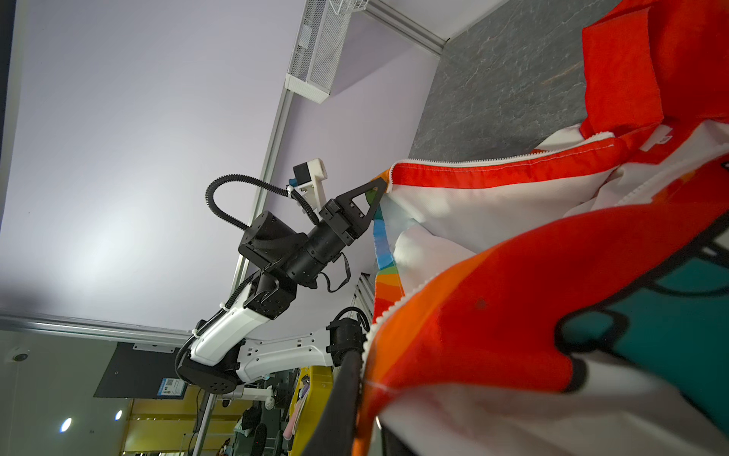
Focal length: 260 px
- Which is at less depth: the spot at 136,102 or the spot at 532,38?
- the spot at 532,38
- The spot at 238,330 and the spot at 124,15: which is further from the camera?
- the spot at 124,15
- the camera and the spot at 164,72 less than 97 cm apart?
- yes
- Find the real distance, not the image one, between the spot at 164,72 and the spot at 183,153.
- 18.5 cm
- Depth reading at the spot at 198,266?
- 74.5 cm
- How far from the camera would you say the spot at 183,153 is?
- 68.2 cm
